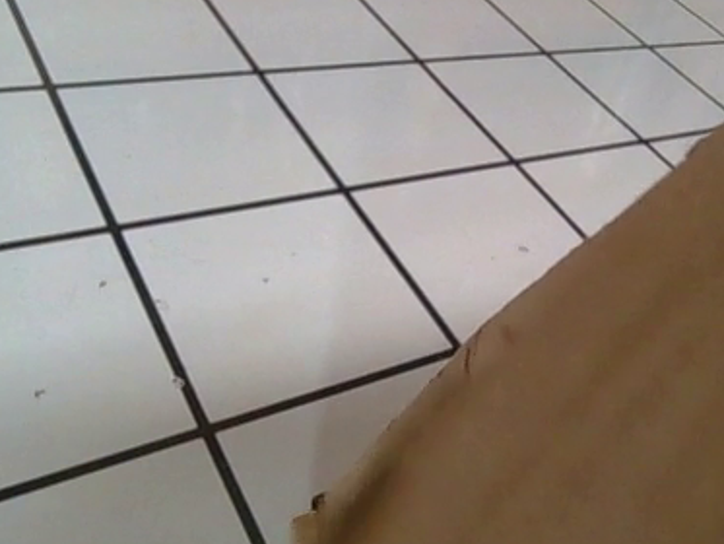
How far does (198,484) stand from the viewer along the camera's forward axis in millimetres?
236

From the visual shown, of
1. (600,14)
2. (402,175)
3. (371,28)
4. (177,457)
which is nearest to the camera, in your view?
(177,457)

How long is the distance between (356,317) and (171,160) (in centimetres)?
11.4

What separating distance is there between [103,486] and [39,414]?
3.3 centimetres

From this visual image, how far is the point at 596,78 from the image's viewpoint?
1.605ft

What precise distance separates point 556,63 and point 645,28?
0.420ft

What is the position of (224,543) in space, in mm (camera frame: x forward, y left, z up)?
(223, 39, -78)

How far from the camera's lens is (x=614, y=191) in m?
0.397

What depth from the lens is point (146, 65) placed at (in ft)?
1.298

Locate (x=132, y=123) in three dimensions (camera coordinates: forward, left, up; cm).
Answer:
(35.9, 10.1, 6.6)

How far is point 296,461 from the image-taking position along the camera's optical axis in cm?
24.7

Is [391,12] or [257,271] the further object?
[391,12]

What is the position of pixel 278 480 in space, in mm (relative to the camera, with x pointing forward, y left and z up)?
(241, 25, -65)

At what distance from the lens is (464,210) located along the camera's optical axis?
1.177ft

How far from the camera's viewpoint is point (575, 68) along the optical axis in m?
0.492

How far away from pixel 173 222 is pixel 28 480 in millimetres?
121

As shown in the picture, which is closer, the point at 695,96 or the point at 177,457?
the point at 177,457

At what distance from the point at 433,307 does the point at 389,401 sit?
0.172ft

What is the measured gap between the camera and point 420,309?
306 mm

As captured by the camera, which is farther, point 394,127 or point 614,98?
point 614,98

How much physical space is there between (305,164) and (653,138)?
0.717 feet

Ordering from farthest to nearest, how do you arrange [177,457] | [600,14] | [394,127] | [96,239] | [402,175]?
[600,14], [394,127], [402,175], [96,239], [177,457]

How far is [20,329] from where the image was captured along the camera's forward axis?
0.266m
